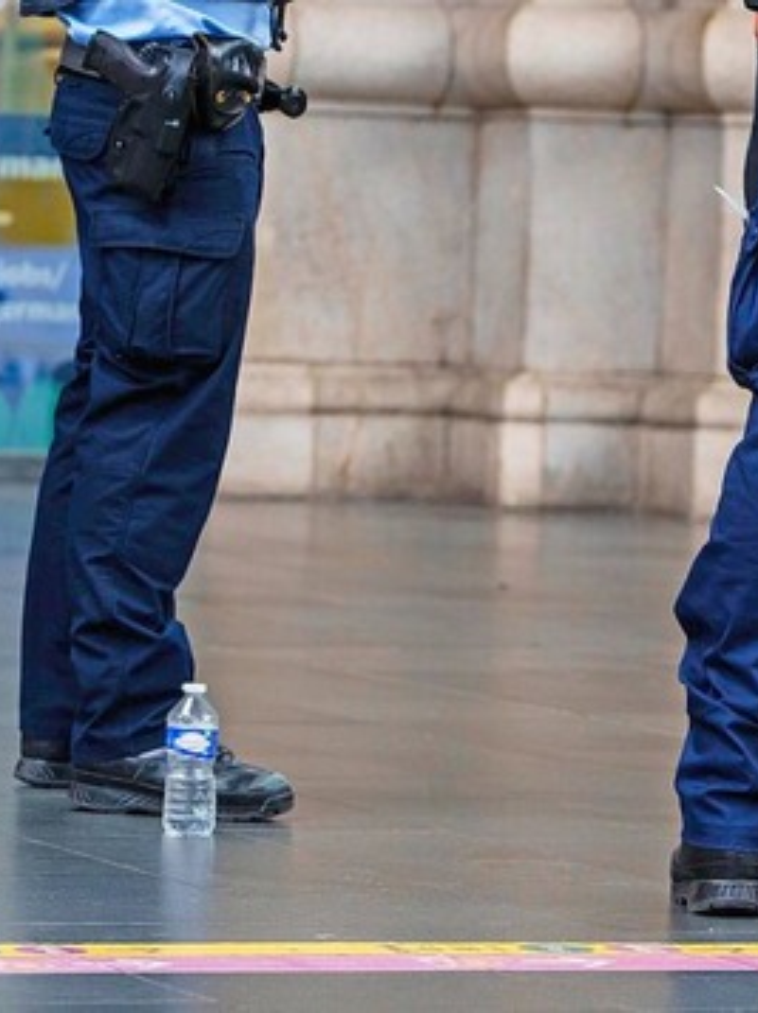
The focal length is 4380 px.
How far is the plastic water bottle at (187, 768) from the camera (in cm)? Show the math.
Endpoints: (195, 681), (188, 837)
Real span ~ 23.4 cm
Span in the image = sqrt((195 - 188)**2 + (837 - 681)**2) = 156 px
Depth = focal length * real span / span in the image = 4380 * 23.4 / 156 = 657.0 cm
